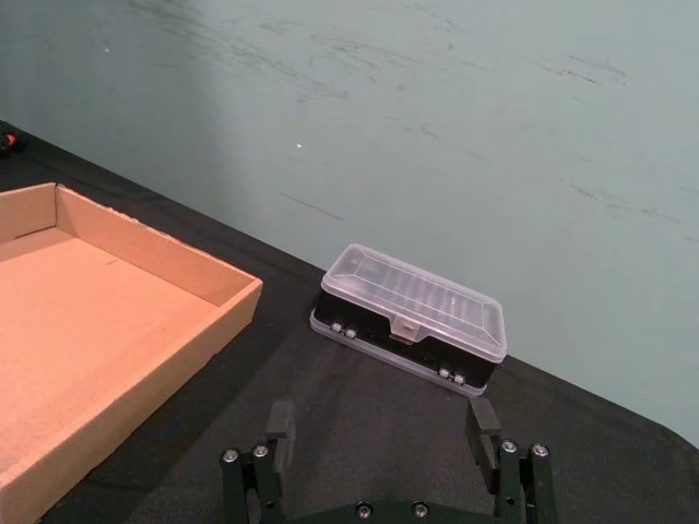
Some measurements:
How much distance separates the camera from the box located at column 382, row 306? 13.3 inches
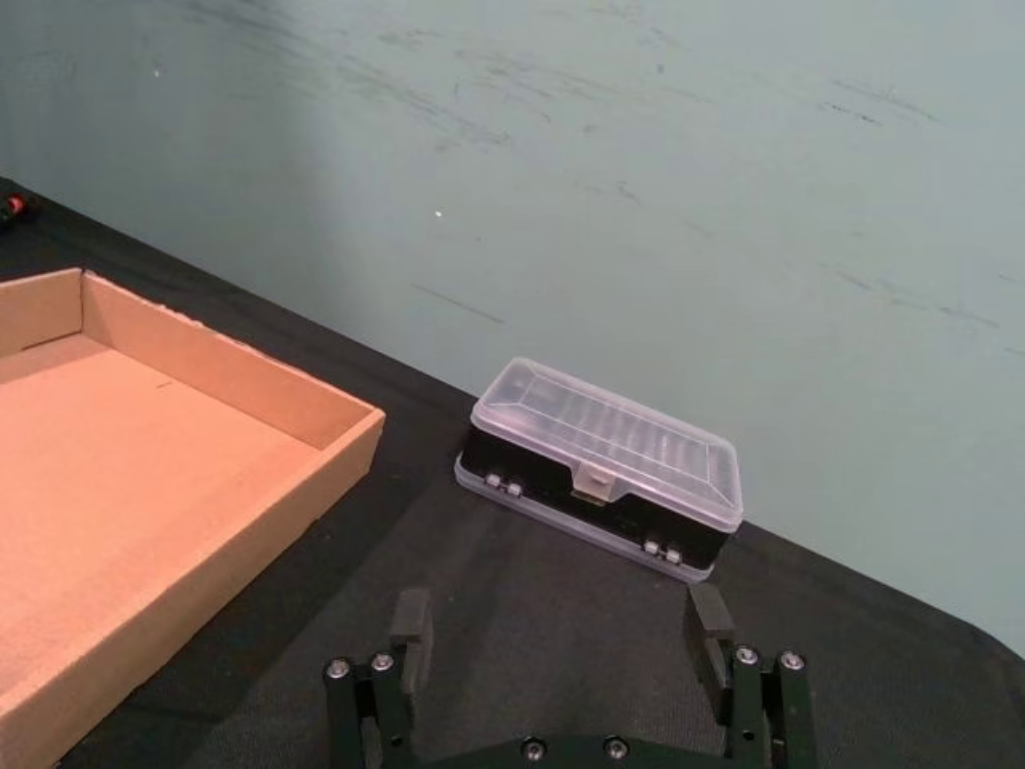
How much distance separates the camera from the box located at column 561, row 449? 13.3 inches
